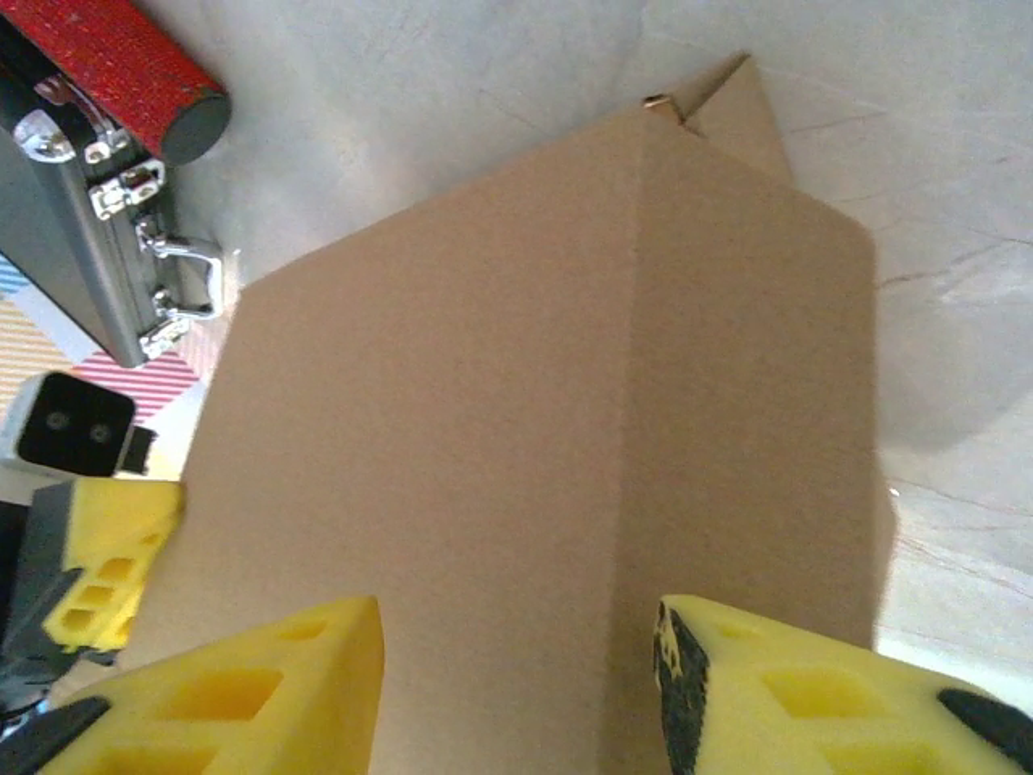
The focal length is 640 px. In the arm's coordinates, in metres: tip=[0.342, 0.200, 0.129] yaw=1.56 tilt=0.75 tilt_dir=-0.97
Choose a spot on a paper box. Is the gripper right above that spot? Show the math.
Paper box: at (568, 394)
Where the gripper would land: (567, 563)
Error right in the image ~ -0.015 m
Error up in the image ~ 0.007 m
Image right, in the arm's axes = (cos(yaw), sin(yaw)) = (cos(1.56), sin(1.56)) = (0.011, 1.000)
Image up, in the arm's axes = (-sin(yaw), cos(yaw)) = (-1.000, 0.011)
Move = error right * image right + error up * image up = -0.015 * (0.011, 1.000) + 0.007 * (-1.000, 0.011) = (-0.007, -0.015) m
New position = tip + move = (0.342, 0.200) + (-0.007, -0.015) = (0.335, 0.185) m
Distance to move = sqrt((-0.007)**2 + (-0.015)**2) = 0.017 m
Lined up (within 0.02 m)? 0.017 < 0.02, so yes
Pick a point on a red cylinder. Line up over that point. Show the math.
Red cylinder: at (102, 41)
Where the gripper would land: (567, 563)
Error right in the image ~ -0.268 m
Error up in the image ~ -0.002 m
Image right, in the arm's axes = (cos(yaw), sin(yaw)) = (cos(1.56), sin(1.56)) = (0.011, 1.000)
Image up, in the arm's axes = (-sin(yaw), cos(yaw)) = (-1.000, 0.011)
Move = error right * image right + error up * image up = -0.268 * (0.011, 1.000) + (-0.002) * (-1.000, 0.011) = (-0.001, -0.268) m
New position = tip + move = (0.342, 0.200) + (-0.001, -0.268) = (0.341, -0.068) m
Distance to move = sqrt((-0.001)**2 + (-0.268)**2) = 0.268 m
Lined up before the move (within 0.02 m)? 0.268 >= 0.02, so no
